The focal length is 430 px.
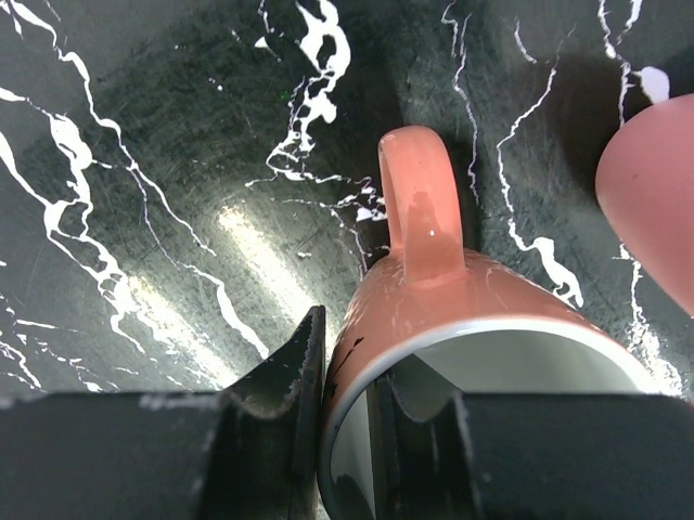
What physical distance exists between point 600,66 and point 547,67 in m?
0.020

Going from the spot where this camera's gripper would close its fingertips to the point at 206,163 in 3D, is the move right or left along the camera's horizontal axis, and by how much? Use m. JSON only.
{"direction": "left", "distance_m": 0.056}

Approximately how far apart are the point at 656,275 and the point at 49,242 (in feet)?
0.776

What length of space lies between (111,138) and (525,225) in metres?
0.173

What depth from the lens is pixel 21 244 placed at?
18.5 cm

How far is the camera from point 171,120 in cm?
16.1

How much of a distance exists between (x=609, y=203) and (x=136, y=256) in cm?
19.6

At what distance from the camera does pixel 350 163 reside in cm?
17.0

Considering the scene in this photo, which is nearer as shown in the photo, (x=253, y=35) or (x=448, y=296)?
(x=448, y=296)

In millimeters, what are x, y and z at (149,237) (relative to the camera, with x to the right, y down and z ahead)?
(-88, -12, 184)

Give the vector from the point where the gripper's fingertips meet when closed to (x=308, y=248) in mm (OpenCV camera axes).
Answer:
(-17, -26, 38)

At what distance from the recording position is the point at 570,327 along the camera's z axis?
88mm

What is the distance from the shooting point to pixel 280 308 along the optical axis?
0.202m

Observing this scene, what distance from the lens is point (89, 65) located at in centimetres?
15.2

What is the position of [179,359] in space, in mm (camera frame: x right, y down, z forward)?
(-87, 48, 215)

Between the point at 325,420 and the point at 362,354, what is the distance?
0.016m

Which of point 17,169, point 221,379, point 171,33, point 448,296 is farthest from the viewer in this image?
point 221,379

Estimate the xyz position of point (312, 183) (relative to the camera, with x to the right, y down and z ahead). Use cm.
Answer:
(-1.6, -3.3, 17.4)

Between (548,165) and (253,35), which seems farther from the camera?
(548,165)

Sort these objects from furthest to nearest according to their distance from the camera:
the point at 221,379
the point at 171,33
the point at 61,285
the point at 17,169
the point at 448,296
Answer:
the point at 221,379 > the point at 61,285 > the point at 17,169 > the point at 171,33 > the point at 448,296

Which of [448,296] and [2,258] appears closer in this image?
[448,296]

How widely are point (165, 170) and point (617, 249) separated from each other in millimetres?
198

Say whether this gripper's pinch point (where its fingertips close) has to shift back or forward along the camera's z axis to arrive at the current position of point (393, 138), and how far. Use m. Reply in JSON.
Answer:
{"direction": "back", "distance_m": 0.036}

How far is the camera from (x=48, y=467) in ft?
0.101

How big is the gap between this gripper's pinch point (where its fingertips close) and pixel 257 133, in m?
0.080

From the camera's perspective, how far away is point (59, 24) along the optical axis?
0.146 metres

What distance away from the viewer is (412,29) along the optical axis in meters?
0.148
